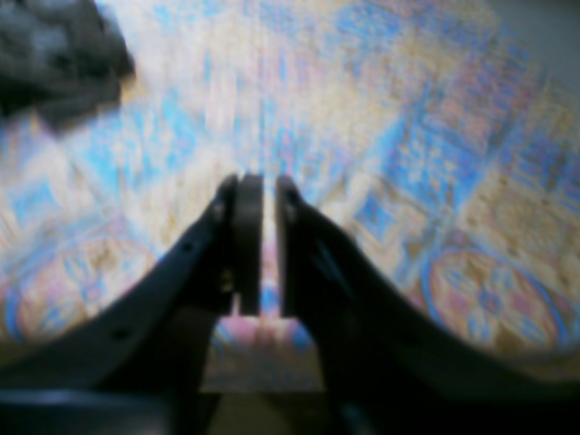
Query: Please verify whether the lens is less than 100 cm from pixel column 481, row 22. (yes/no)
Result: Yes
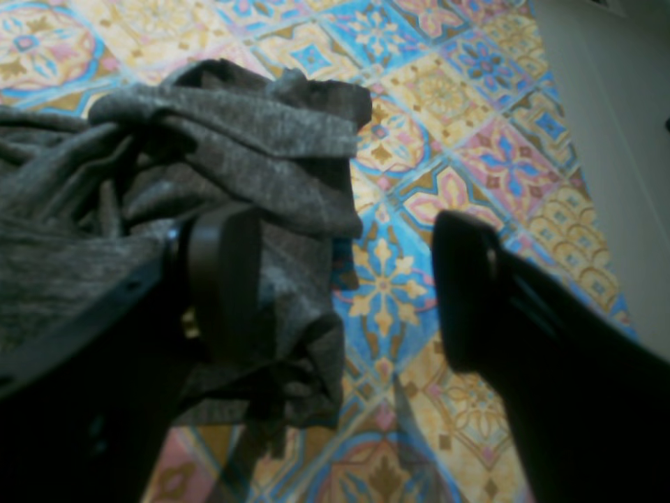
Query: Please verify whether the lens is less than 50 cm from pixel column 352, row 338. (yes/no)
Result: Yes
